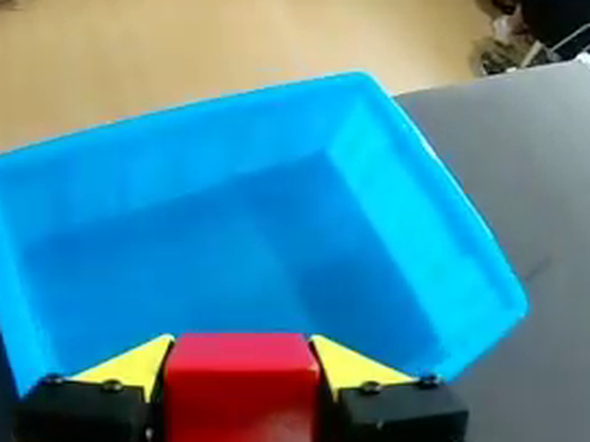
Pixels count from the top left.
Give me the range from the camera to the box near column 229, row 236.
Approx. 0.262 metres.
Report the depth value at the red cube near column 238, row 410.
Approx. 0.093 metres.
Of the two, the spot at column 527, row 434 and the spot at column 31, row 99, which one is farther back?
The spot at column 31, row 99.
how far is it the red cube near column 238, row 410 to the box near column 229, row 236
Approx. 0.175 metres.
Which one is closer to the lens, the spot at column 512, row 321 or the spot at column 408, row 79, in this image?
The spot at column 512, row 321.
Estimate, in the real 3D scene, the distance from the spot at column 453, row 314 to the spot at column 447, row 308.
Approx. 0.006 metres.
